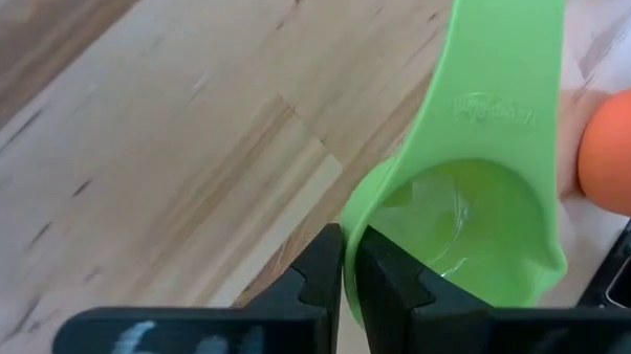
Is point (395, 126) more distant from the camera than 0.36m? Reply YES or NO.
NO
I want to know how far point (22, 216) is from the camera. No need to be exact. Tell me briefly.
Point (22, 216) has a depth from the camera of 0.09m.
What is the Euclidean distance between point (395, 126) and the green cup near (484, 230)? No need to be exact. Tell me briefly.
A string stretched from point (395, 126) to the green cup near (484, 230) would measure 0.06m.
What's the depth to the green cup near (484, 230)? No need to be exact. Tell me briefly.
The distance between the lens and the green cup near (484, 230) is 0.11m.
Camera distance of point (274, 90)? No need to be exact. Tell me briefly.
The camera sees point (274, 90) at a depth of 0.12m.
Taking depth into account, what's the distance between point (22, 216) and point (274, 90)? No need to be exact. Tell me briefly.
As the crow flies, point (22, 216) to point (274, 90) is 0.08m.
